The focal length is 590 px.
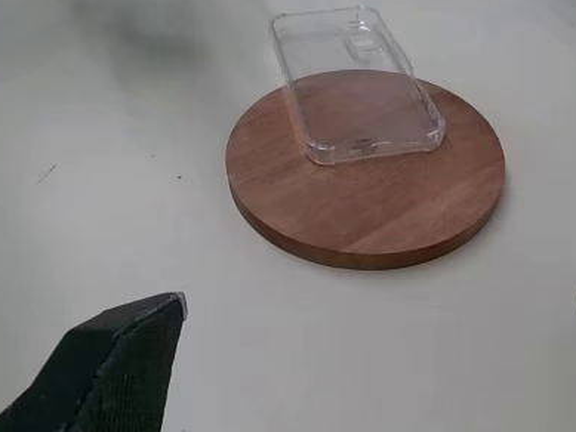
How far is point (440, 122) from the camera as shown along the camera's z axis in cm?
30.0

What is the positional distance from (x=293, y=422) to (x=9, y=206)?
18.1cm

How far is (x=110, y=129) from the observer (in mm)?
332

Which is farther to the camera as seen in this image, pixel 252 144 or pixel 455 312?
pixel 252 144

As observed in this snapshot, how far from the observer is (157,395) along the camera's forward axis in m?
0.089

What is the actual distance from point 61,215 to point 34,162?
0.046 meters

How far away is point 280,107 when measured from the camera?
1.057 feet

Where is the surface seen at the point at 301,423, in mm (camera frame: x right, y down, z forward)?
(5, 76, 210)

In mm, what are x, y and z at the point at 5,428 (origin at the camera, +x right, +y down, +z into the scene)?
(-30, 23, 63)

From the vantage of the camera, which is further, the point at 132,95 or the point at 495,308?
the point at 132,95

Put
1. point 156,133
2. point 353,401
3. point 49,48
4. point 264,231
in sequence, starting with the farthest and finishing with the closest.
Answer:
point 49,48 > point 156,133 > point 264,231 > point 353,401

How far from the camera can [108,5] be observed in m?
0.427

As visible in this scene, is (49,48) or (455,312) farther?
(49,48)

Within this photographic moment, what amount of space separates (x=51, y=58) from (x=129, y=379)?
13.90 inches

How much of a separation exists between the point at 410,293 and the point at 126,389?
187mm

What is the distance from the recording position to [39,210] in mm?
292

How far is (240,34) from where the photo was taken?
1.290 ft

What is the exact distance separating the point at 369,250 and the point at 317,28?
0.199m

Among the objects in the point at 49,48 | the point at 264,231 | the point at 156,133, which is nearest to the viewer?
the point at 264,231

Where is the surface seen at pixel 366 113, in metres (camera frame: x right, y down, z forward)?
(0.042, -0.055, 0.316)

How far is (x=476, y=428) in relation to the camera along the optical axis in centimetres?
20.5

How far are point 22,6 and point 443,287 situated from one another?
0.357 meters

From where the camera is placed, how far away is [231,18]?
1.335 feet
